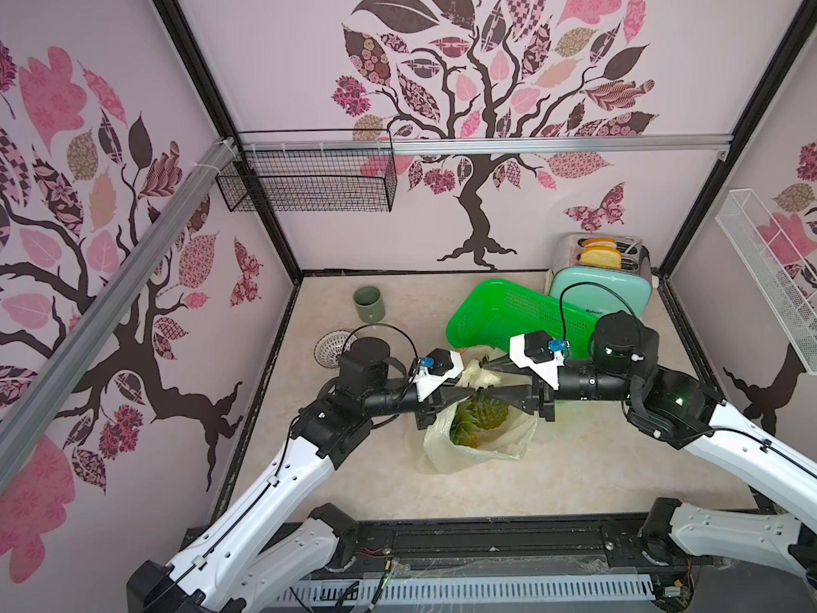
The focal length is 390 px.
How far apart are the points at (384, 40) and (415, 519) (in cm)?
97.8
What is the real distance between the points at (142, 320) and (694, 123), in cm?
123.3
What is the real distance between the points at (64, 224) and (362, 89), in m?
0.589
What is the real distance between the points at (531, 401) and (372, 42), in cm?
77.1
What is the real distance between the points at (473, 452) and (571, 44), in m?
0.820
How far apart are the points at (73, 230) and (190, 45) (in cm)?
44.6
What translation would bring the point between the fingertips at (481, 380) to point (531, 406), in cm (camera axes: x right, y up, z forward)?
6.4, -2.7, -4.6
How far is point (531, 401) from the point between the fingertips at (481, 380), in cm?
8.9
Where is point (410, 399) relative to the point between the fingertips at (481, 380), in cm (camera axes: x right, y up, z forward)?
-10.8, -3.4, 3.0
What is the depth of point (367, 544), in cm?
75.0
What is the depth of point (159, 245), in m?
0.677
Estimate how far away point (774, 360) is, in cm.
82.2
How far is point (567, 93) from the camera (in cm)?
87.3
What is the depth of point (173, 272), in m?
0.755
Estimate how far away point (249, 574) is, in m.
0.498
